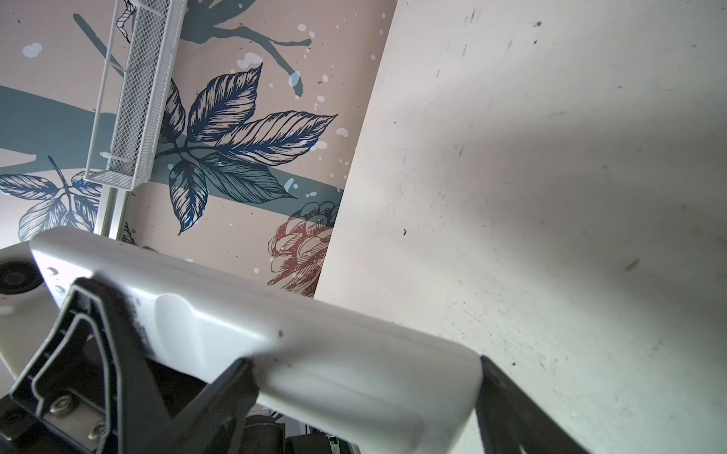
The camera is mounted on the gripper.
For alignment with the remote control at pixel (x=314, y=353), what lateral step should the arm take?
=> 1.4 centimeters to the left.
